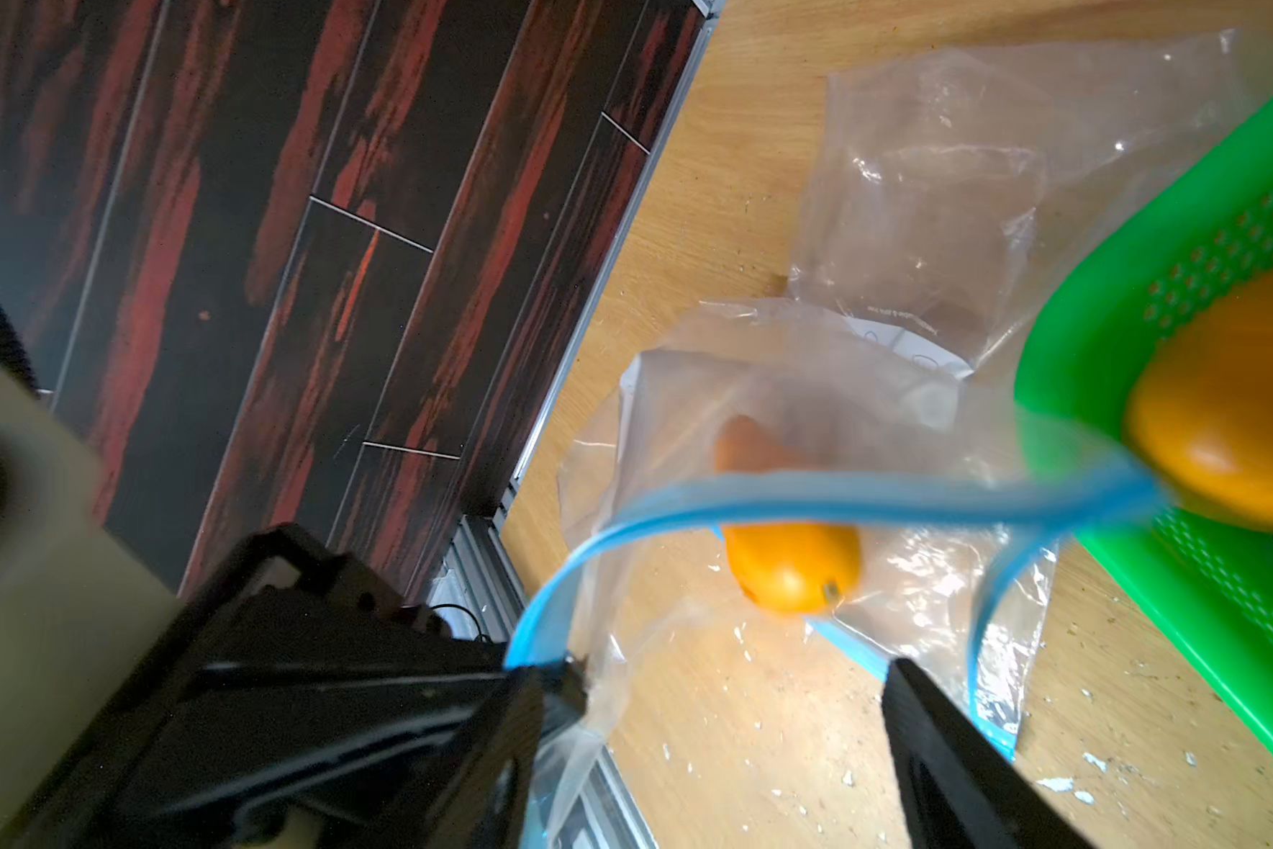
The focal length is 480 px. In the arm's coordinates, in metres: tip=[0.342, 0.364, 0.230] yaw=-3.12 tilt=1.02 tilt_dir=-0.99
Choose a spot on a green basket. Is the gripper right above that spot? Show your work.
Green basket: pixel (1202, 592)
Going straight down, the gripper lands at: (975, 637)
Error right in the image ≈ 0.083 m
Error up in the image ≈ 0.018 m
Image right, in the arm's axes = (cos(yaw), sin(yaw)) = (cos(-3.12), sin(-3.12)) = (-1.000, -0.022)
Image up, in the arm's axes = (-sin(yaw), cos(yaw)) = (0.022, -1.000)
Move = error right * image right + error up * image up = 0.083 * (-1.000, -0.022) + 0.018 * (0.022, -1.000) = (-0.083, -0.020) m
Target = tip + move = (0.342, 0.364) + (-0.083, -0.020) = (0.259, 0.344) m
Distance to move = sqrt((-0.083)^2 + (-0.020)^2) = 0.085 m
Lined up (within 0.02 m)? 0.085 >= 0.02, so no
